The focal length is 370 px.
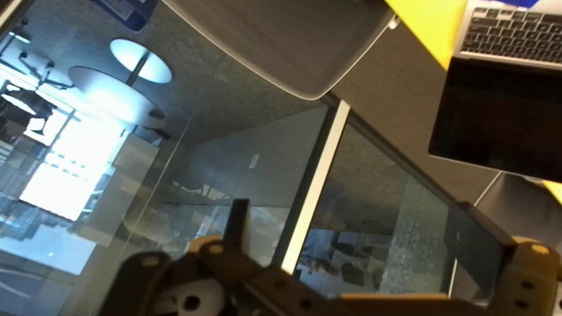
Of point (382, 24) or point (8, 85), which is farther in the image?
point (8, 85)

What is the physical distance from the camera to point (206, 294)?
4.40 inches

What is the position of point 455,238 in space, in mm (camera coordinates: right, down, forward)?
(73, 34, 153)

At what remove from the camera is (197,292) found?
0.111 meters

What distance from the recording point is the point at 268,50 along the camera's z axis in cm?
68.6

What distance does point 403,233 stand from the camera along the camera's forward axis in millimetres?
3152

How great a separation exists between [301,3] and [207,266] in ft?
2.222

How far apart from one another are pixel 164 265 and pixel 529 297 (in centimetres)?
9.4

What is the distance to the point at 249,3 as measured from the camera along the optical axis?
2.226ft

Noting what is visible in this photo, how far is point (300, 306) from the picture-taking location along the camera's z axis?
0.273 feet

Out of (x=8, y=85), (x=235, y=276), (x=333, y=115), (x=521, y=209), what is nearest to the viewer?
(x=235, y=276)

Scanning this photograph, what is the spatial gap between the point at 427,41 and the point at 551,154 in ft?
0.929

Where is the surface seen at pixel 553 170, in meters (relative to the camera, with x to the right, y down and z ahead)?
(0.455, 0.021, 0.613)

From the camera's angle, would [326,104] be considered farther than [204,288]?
Yes

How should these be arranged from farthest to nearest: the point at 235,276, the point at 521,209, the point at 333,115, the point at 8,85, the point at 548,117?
1. the point at 8,85
2. the point at 333,115
3. the point at 521,209
4. the point at 548,117
5. the point at 235,276

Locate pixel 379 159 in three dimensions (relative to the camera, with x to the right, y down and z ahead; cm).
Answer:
(84.8, 1.1, 316.2)

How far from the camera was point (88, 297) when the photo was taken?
10.343 ft

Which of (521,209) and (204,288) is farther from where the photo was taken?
(521,209)

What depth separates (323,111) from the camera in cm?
274.8

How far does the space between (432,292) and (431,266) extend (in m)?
0.218

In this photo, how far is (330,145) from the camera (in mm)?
2601

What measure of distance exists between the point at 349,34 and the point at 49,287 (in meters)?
3.387

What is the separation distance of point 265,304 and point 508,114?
0.701 m
